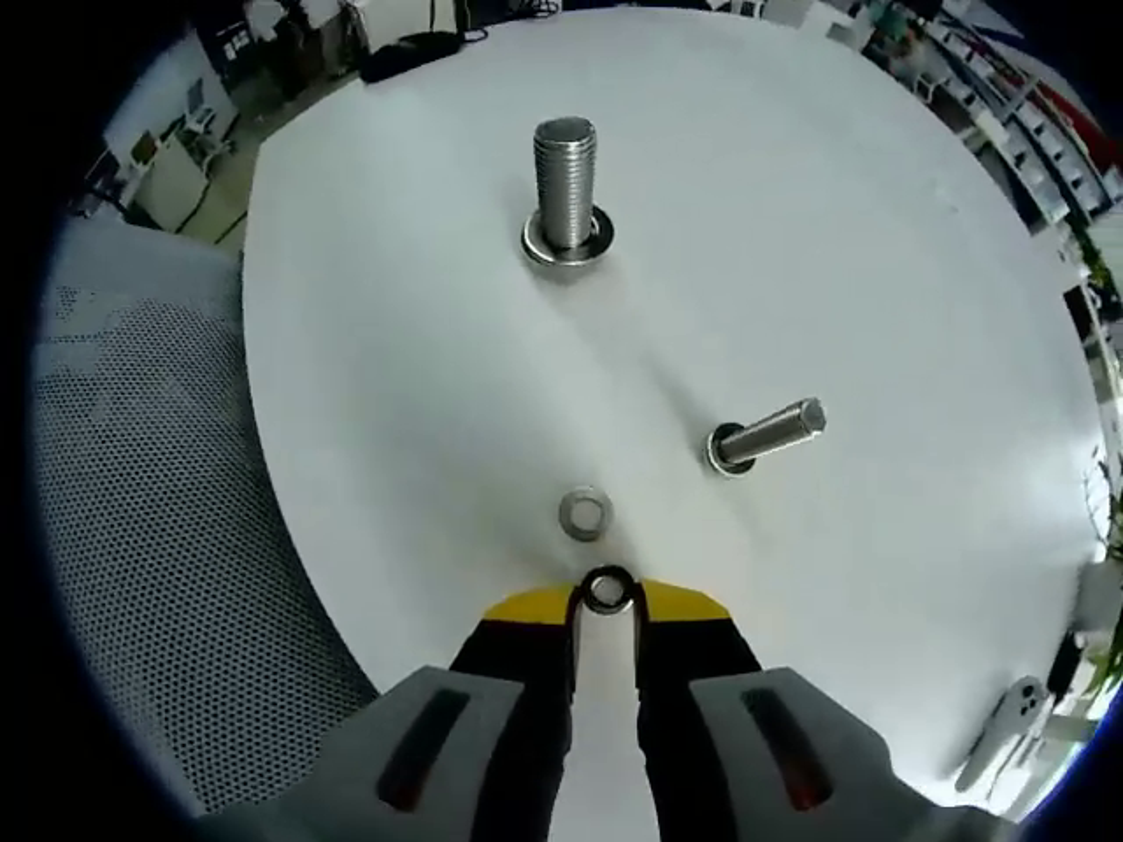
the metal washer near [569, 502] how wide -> 0.8 inches
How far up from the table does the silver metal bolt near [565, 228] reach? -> 2.6 inches
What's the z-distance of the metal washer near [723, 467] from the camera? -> 4.9 inches
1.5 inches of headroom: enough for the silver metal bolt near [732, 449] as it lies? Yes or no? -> No
